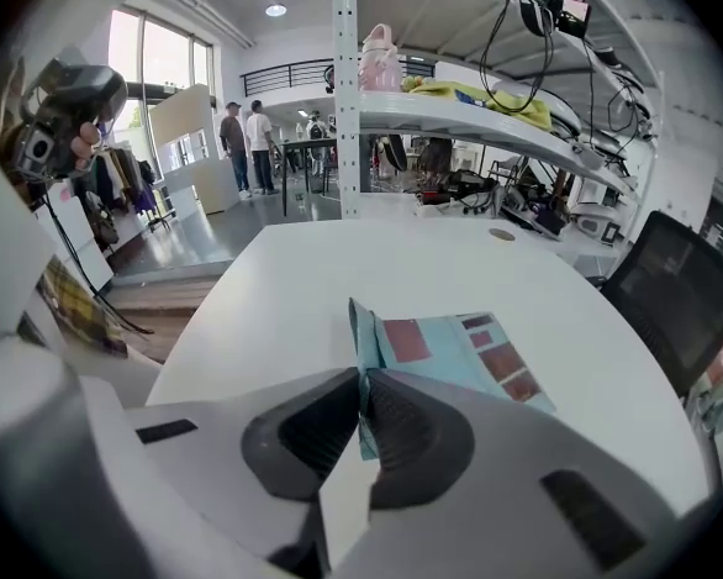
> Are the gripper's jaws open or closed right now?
Closed on the light blue item.
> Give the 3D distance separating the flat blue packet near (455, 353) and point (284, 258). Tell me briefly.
Looks like 10.1 inches.
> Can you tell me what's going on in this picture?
A gripper is holding the edge of a light blue, patterned flat item over a white table, in a bright workshop-like room with shelves and a few people in the background.
